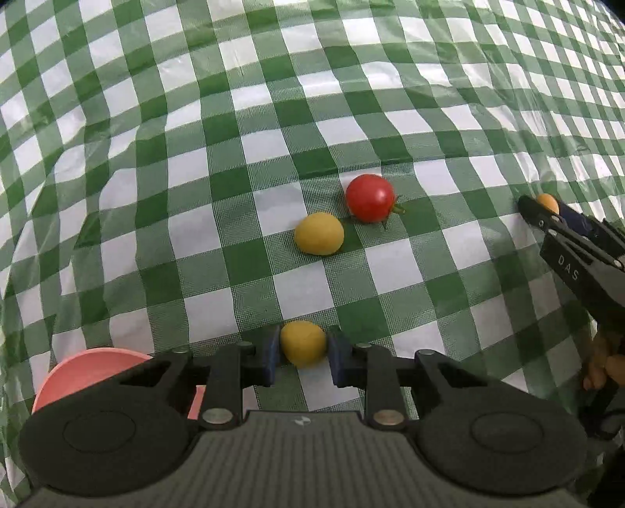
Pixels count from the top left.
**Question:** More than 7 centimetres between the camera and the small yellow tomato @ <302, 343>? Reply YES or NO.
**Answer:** YES

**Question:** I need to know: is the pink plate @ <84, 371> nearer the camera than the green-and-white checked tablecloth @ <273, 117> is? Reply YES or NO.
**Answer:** YES

